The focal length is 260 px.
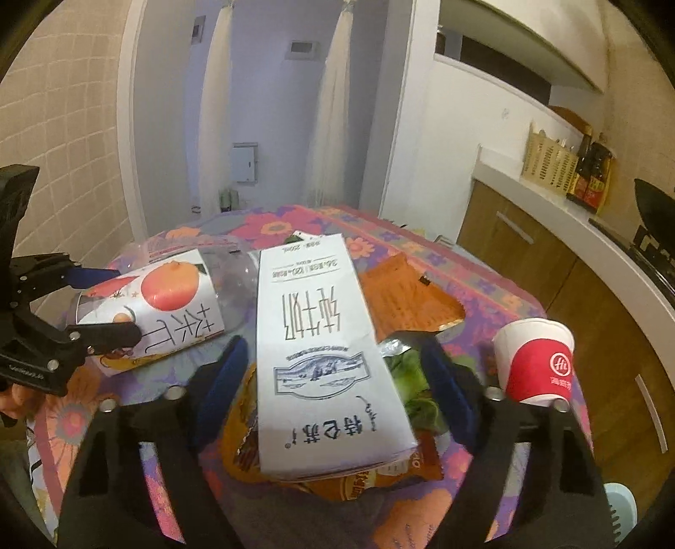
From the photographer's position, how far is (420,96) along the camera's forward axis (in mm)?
485

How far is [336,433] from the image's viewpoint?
0.08m

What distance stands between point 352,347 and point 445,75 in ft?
2.20

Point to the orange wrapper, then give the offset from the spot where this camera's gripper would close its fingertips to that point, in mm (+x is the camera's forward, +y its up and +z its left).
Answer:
(405, 304), offset (25, 19, -41)

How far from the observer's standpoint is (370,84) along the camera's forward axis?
73.8 centimetres

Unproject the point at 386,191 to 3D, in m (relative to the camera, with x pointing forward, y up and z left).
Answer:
(0.636, 0.212, -0.127)

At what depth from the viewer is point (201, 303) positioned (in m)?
0.16

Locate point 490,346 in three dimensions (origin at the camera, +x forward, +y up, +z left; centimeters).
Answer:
(20.5, -6.7, -14.3)

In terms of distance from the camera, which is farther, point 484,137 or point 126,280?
point 484,137

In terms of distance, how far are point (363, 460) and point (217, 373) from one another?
2.27 inches

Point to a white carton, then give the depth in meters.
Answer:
(320,338), 0.112 meters

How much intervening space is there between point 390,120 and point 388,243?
425 millimetres

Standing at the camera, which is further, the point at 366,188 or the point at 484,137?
the point at 366,188

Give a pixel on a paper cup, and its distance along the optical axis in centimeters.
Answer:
(533, 363), 13.3 centimeters

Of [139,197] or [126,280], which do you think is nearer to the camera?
[126,280]

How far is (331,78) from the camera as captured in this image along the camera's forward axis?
2.348ft

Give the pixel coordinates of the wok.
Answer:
(654, 202)

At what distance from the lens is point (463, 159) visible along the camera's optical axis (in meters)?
0.58

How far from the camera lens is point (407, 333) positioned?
142 mm

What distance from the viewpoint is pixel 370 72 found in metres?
0.71

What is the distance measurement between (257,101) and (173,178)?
1.26 metres
